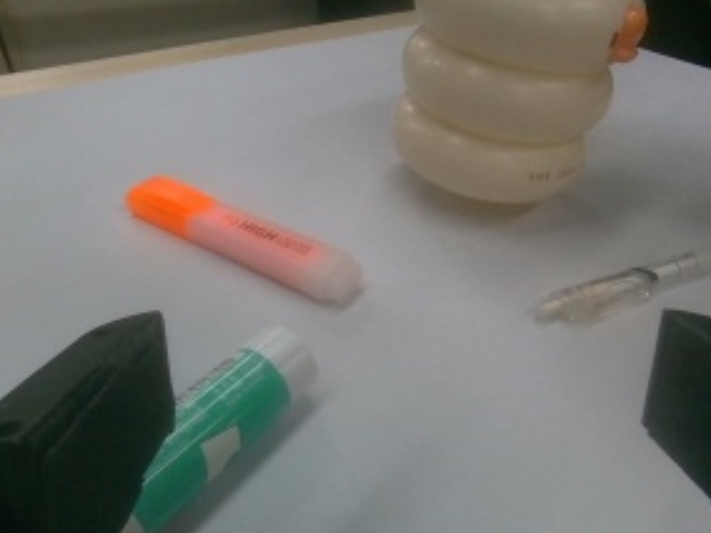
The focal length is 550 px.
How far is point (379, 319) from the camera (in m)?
0.224
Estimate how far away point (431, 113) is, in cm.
25.4
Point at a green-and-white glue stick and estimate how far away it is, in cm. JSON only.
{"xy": [229, 409], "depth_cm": 15.8}
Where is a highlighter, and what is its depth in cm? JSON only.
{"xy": [309, 266], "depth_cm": 22.5}
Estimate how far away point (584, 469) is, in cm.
17.8
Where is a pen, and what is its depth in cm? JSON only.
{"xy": [587, 304], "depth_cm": 23.5}
